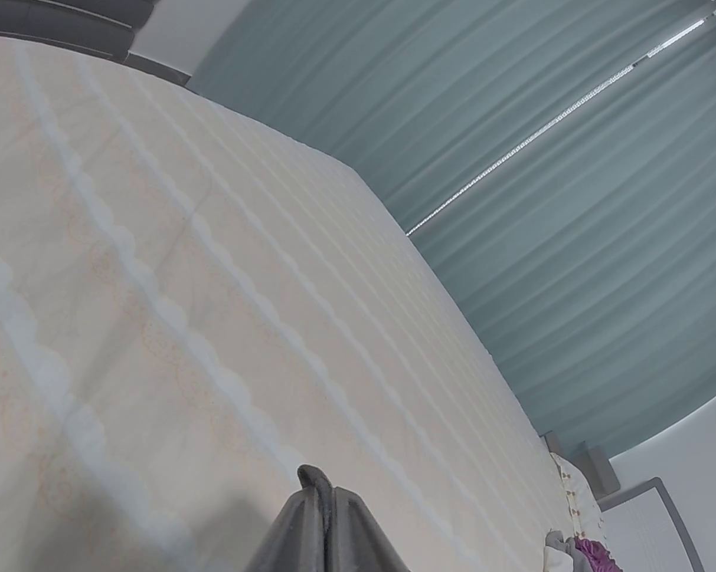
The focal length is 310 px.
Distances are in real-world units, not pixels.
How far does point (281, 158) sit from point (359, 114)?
42.05 inches

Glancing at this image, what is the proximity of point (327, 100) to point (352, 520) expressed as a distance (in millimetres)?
1710

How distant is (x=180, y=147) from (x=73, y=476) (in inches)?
12.33

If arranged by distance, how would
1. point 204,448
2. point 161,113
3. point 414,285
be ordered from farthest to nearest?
1. point 414,285
2. point 161,113
3. point 204,448

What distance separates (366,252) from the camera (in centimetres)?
54.8

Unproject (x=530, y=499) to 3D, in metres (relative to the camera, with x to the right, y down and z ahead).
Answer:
(0.381, 0.431, 0.507)

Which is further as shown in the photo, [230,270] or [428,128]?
[428,128]

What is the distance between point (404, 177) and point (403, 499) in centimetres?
138.5

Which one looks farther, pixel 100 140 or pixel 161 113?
pixel 161 113

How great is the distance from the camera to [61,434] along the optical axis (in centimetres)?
7.4

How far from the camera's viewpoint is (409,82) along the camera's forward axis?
1.317 metres

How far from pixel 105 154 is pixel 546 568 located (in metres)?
0.805

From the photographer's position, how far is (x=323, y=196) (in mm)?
577

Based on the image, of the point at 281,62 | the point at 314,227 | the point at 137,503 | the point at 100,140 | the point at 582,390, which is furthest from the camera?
the point at 281,62

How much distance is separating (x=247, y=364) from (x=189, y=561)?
11.5 centimetres

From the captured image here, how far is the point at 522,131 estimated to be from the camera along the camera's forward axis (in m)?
1.211

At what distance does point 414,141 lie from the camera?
136.4cm

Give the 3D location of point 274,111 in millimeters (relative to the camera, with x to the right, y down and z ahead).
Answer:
(-430, -965, 1546)

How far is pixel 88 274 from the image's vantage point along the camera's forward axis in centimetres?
12.6

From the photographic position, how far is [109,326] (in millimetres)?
120

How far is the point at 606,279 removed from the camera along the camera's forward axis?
3.910 ft

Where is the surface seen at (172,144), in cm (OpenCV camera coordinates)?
(-18.4, -15.2, 27.3)

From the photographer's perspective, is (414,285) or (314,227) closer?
(314,227)
